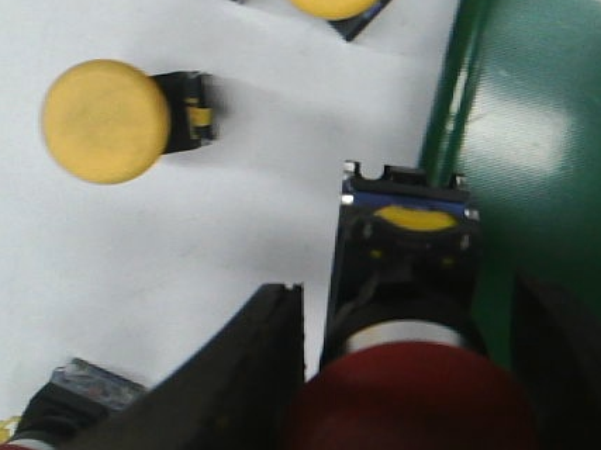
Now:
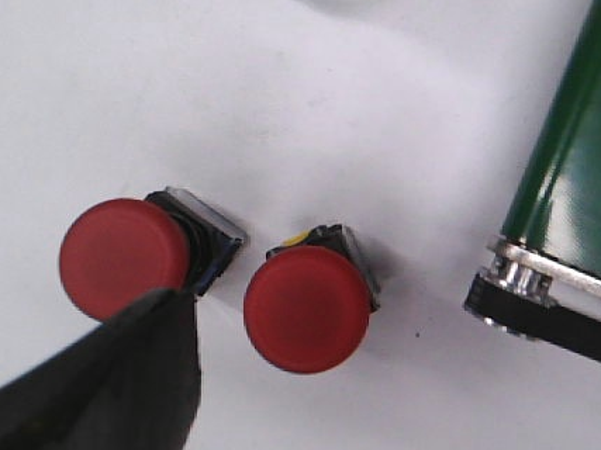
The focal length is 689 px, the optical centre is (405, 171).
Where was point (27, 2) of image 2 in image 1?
out of view
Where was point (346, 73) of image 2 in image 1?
[213, 219]
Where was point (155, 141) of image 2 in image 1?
[37, 316]
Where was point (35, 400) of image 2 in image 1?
on the gripper
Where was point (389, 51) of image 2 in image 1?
[251, 191]
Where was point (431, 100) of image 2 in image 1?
[302, 232]
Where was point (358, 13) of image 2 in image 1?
[213, 158]
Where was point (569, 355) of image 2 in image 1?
hidden
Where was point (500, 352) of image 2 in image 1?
hidden
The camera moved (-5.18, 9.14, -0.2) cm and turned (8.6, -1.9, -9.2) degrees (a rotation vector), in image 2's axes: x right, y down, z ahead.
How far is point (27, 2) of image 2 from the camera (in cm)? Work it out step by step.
In image 1: out of view, so can't triangulate
Depth ≈ 28.8 cm
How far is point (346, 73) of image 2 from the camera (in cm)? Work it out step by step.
In image 1: (213, 219)
Lens distortion: small
Corrected for the turn = (213, 219) rotated by (-8.6, 1.9, 9.2) degrees = (220, 293)
Disparity in y = 293 − 73 = 220 px
Pixels from centre = 293 − 171 = 122 px
Depth = (focal length × move down − pixels from centre × move ahead) / disparity = (689 × 9.14 − 122 × (-0.2)) / 220 = (6297.46 − (-24.4)) / 220 = 6321.86 / 220 = 28.7 cm
